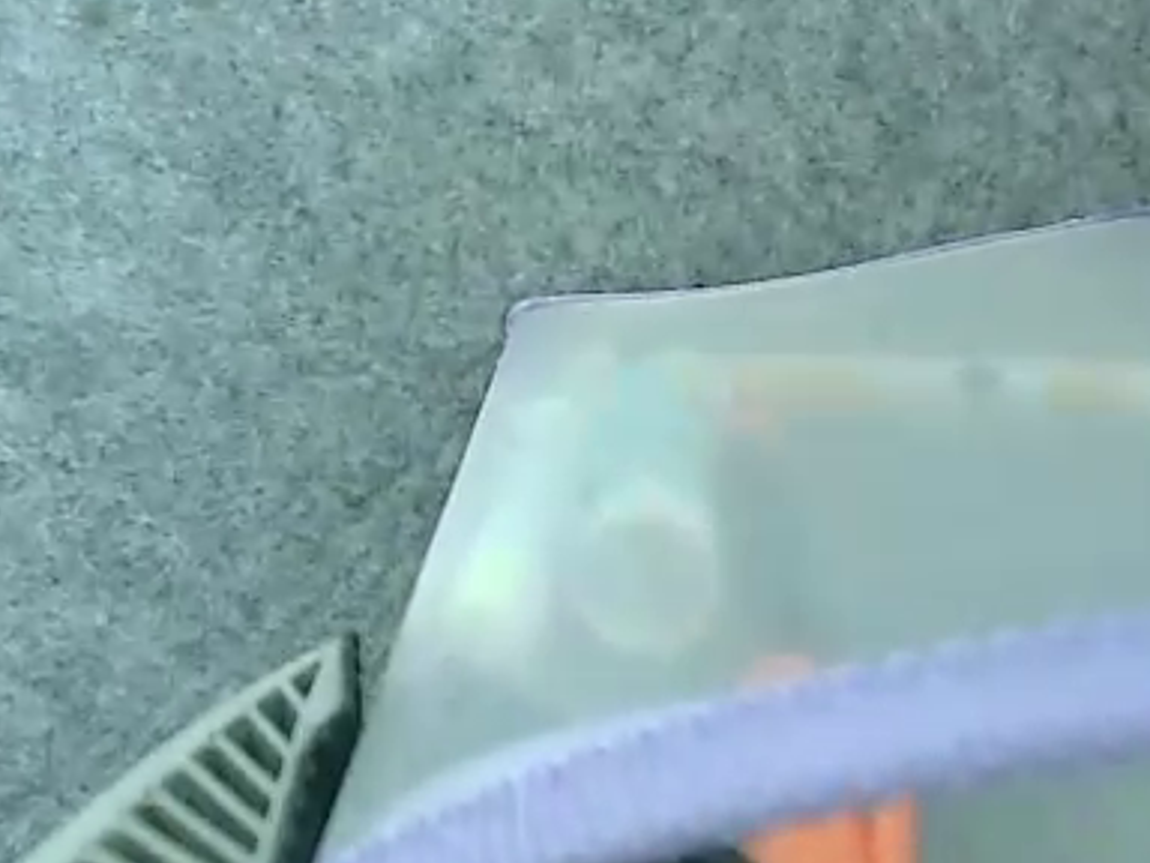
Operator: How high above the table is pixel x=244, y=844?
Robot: Measured up from the table, pixel x=244, y=844 is at 0.158 m.
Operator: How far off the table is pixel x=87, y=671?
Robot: Relative to the table, the height of pixel x=87, y=671 is 0.000 m.
